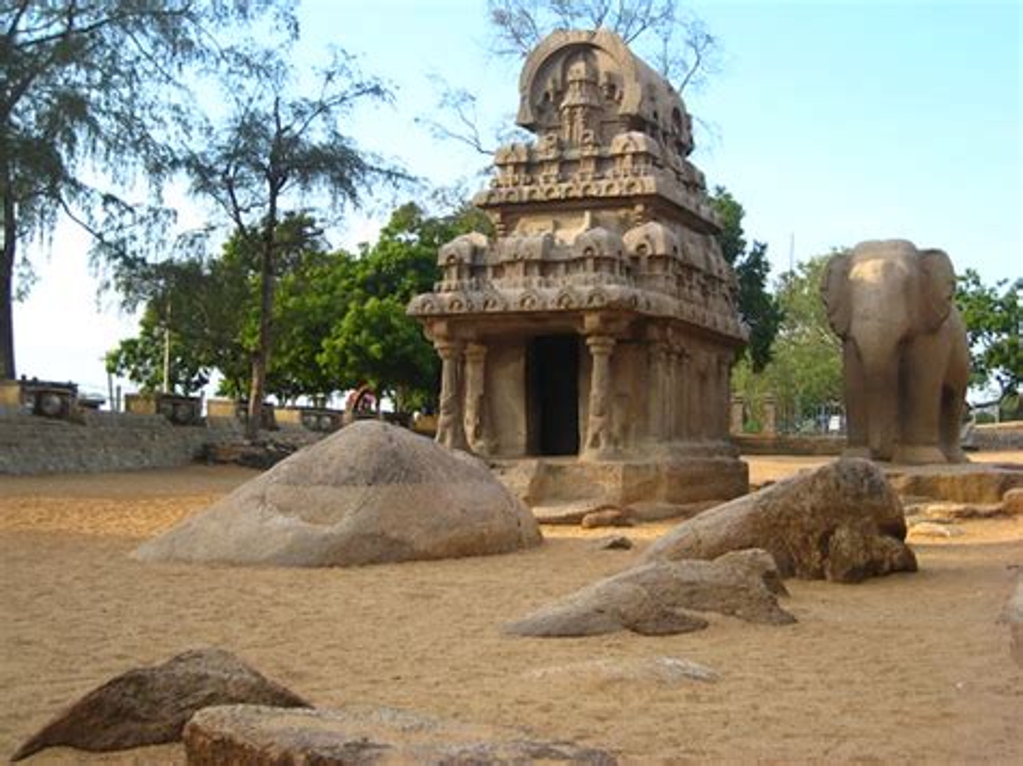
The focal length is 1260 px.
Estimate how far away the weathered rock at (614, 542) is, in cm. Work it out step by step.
Opposite edges: (599, 542), (633, 543)
Actual span ≈ 31.3 cm
Span in the image = √((633 - 599)² + (543 - 542)²) = 34 px
Distance = focal length × actual span / span in the image = 1260 × 31.3 / 34 = 1159.9 cm
